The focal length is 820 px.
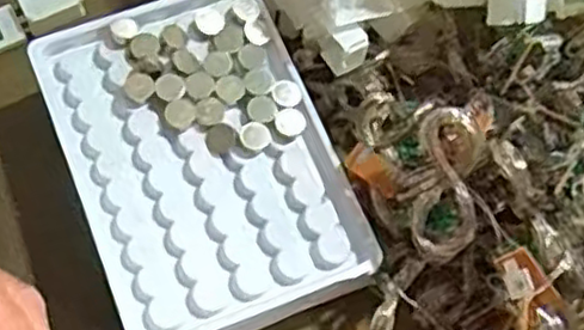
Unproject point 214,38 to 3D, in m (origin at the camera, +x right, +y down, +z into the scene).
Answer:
(-0.031, -0.049, 0.318)

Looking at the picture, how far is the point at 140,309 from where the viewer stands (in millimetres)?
285

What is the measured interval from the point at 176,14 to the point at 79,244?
0.328 ft

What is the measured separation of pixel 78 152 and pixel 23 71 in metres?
0.065

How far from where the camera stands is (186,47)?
0.319 m

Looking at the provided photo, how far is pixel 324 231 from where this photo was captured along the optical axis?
0.994 ft

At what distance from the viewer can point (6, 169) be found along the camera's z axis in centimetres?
33.1

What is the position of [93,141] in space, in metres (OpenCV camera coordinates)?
(-0.075, -0.009, 0.307)

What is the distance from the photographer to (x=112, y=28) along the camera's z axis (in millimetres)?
320

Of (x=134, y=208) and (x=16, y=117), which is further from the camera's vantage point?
(x=16, y=117)

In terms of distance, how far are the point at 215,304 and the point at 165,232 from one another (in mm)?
32

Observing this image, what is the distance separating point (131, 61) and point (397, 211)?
11.6cm

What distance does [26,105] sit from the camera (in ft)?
1.116

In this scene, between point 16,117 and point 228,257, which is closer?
point 228,257

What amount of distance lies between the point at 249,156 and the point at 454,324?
97 millimetres

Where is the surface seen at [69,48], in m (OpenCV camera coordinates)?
(-0.088, -0.046, 0.319)

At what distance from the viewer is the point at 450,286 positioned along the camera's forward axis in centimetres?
29.8

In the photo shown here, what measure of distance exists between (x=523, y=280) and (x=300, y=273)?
3.28 inches

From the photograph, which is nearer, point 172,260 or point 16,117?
point 172,260

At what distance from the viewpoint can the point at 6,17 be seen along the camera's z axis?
0.351 metres

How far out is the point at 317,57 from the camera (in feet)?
1.102
